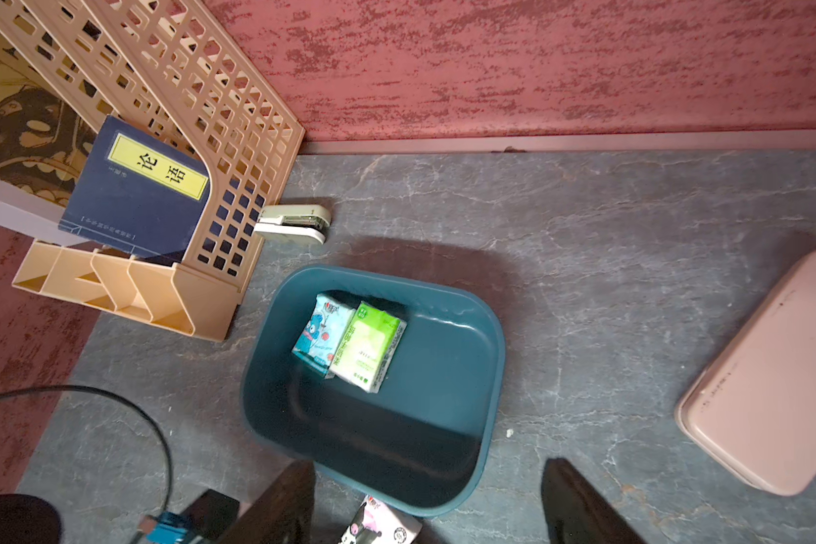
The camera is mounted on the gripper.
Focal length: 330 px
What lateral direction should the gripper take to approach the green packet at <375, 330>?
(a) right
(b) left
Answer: b
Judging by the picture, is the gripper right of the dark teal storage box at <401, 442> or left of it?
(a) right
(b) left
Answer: a
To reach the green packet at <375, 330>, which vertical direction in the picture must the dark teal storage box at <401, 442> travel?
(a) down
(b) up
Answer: b
